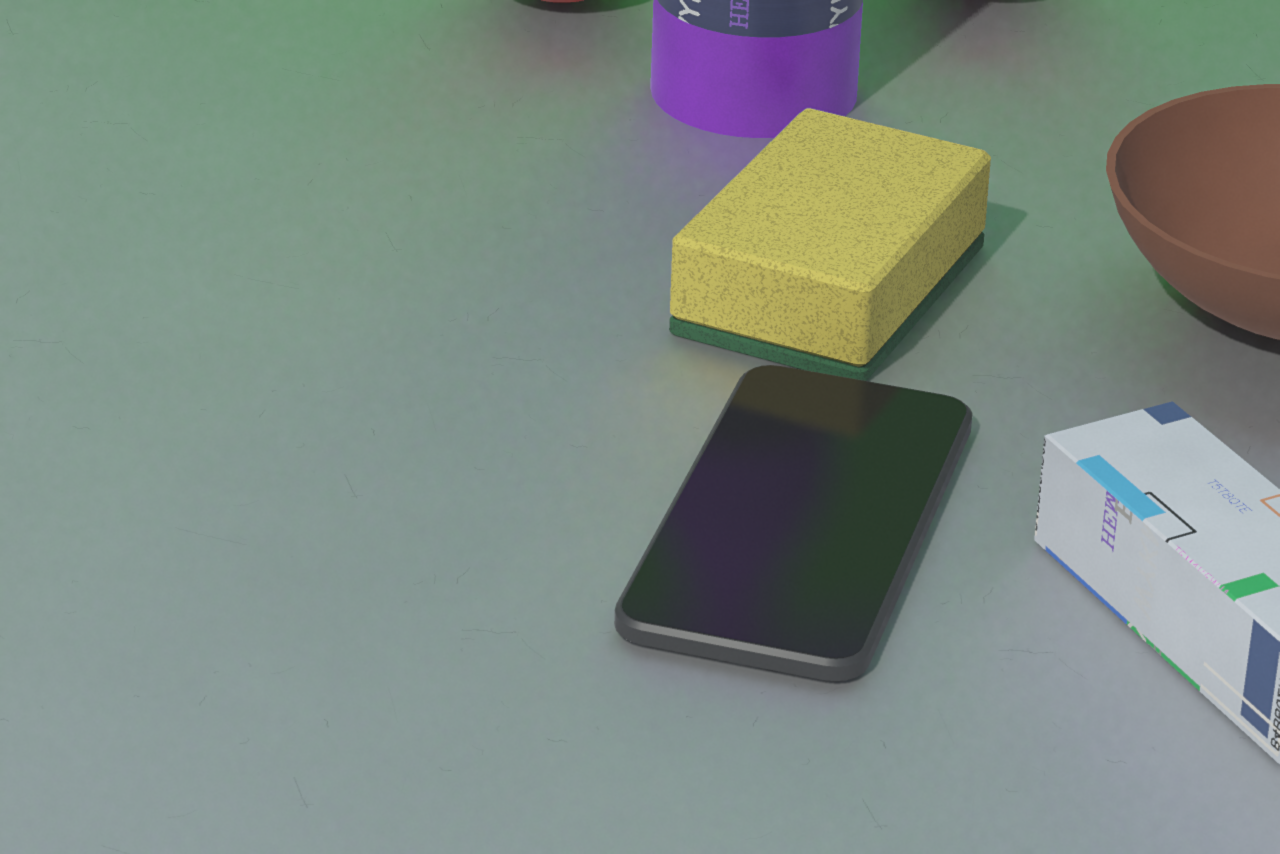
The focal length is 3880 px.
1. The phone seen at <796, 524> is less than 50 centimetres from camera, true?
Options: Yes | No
No
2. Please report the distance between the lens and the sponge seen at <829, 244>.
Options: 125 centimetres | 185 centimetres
125 centimetres
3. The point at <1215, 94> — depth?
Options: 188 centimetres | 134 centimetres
134 centimetres
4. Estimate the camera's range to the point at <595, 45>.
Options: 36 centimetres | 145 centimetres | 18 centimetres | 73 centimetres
145 centimetres
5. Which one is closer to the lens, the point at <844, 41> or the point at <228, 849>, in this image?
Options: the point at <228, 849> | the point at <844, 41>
the point at <228, 849>
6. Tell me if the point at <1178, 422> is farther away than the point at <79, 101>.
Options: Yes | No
No
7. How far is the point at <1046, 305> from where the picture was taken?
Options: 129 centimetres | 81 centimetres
129 centimetres
